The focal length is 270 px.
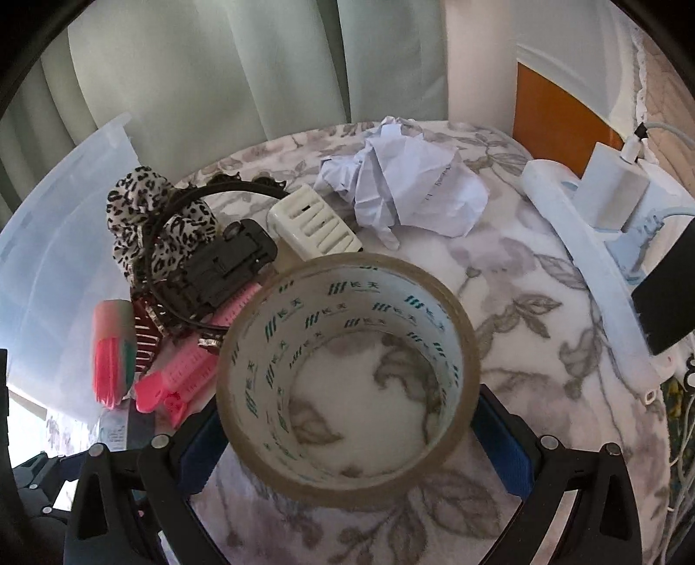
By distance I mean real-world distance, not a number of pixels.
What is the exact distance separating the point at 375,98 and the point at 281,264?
0.259 m

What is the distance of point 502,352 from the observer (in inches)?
4.54

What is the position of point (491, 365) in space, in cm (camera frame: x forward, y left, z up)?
(11.4, -6.8, -2.8)

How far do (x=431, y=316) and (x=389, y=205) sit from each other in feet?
0.248

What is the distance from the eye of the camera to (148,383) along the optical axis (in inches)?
4.55

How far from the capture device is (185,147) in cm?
28.6

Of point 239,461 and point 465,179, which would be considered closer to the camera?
point 239,461

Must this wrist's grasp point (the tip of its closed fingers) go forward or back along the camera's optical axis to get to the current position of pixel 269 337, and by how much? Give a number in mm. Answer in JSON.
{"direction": "back", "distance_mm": 26}

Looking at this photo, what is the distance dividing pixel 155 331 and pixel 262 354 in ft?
0.402

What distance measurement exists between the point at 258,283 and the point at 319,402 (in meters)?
0.071

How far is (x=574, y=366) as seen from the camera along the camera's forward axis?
100mm

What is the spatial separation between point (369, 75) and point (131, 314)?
0.329 metres

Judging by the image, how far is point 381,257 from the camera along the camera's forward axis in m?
0.097

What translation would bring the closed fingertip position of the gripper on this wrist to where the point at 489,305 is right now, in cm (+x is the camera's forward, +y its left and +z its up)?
(0.1, -7.4, 3.7)

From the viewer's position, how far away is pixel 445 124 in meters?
0.267

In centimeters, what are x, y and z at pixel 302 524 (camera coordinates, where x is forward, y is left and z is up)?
(9.0, 2.1, -9.8)

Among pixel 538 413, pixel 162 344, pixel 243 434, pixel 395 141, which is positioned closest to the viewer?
pixel 243 434

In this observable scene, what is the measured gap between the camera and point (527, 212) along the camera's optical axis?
0.162 metres

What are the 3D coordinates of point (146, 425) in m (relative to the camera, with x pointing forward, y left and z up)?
(0.124, 0.133, -0.077)

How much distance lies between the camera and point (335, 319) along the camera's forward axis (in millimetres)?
126

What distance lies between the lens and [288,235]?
134mm

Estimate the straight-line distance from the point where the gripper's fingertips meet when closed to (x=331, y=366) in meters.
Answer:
0.012

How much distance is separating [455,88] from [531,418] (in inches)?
14.30

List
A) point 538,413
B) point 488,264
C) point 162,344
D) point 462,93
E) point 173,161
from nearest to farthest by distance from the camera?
point 538,413 → point 488,264 → point 162,344 → point 462,93 → point 173,161

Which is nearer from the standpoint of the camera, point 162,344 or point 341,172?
point 341,172

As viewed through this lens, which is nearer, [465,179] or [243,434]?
[243,434]

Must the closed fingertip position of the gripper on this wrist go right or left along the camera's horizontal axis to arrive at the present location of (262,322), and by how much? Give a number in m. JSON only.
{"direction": "left", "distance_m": 0.034}
